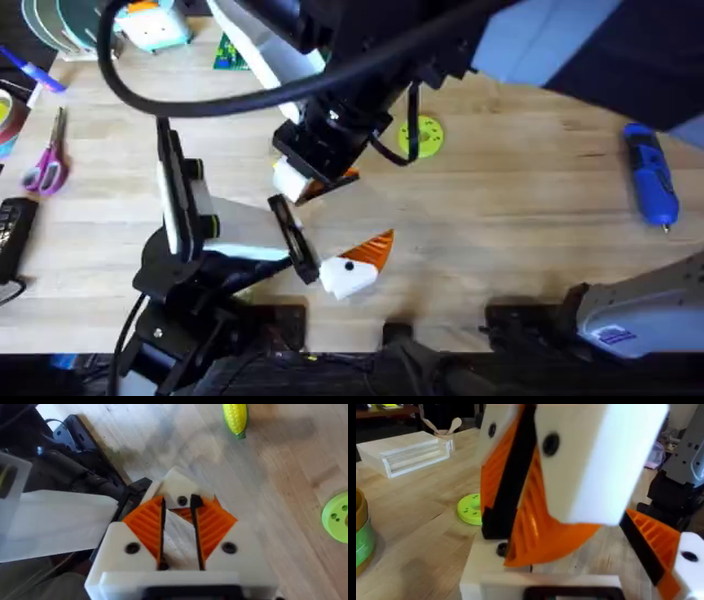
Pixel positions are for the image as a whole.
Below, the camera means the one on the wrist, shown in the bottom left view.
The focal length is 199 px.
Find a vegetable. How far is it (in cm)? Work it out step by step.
Pixel: (234, 417)
Edge pixels: (225, 421), (247, 421)
Span in pixels = 247 - 225 = 22 px
Actual span ≈ 3.2 cm
Depth = focal length · actual span / span in pixels = 199 · 3.2 / 22 = 28.9 cm
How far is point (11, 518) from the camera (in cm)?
13.9
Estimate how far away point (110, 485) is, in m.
0.239
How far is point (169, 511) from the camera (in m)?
0.403
